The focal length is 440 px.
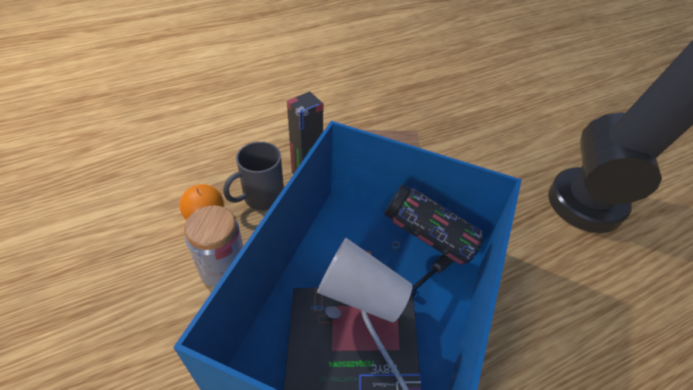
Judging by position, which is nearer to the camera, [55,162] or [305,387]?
[305,387]

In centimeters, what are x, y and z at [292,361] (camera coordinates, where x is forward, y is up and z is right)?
(59.3, -22.3, -7.2)

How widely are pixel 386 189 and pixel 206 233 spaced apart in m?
0.306

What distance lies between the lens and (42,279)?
68.5 cm

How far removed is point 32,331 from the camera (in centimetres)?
63.1

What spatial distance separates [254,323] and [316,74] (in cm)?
64.2

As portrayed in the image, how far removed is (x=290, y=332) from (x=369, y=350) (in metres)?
0.113

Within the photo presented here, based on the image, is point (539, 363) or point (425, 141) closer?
point (539, 363)

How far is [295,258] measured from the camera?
0.728 metres

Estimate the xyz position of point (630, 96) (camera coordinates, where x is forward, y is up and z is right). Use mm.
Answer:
(1074, 239, 690)

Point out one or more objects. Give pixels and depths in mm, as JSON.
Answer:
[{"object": "jar", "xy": [434, 224], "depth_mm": 645}, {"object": "mug", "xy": [257, 182], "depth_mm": 737}, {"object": "coin", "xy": [332, 312], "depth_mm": 622}]

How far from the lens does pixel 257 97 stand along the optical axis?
100.6 centimetres

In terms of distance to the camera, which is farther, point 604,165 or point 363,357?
point 604,165

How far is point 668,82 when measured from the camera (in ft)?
2.023

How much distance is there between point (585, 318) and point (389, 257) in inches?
12.37

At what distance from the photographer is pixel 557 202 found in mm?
807

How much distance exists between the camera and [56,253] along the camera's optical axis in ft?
2.350

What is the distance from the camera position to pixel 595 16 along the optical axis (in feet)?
4.380
